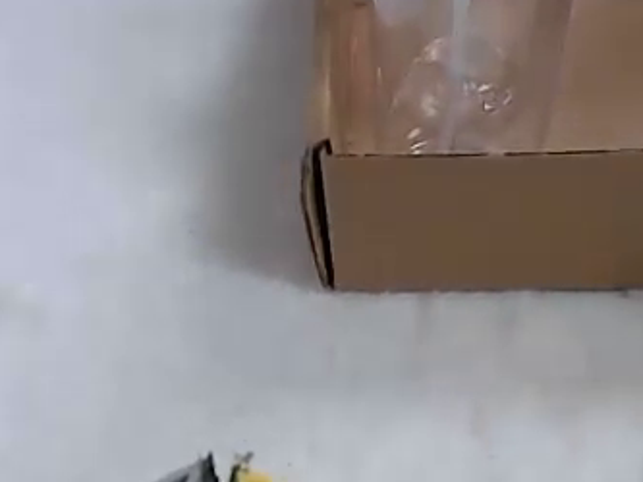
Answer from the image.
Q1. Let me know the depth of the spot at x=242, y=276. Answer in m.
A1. 0.228 meters

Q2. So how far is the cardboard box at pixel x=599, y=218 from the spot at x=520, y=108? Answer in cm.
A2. 7.2 centimeters

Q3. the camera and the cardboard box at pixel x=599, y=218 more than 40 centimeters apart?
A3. No

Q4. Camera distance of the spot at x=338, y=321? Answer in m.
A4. 0.217 meters

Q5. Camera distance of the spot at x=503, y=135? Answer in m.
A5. 0.248 meters

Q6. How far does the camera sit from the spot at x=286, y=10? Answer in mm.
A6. 296 millimeters

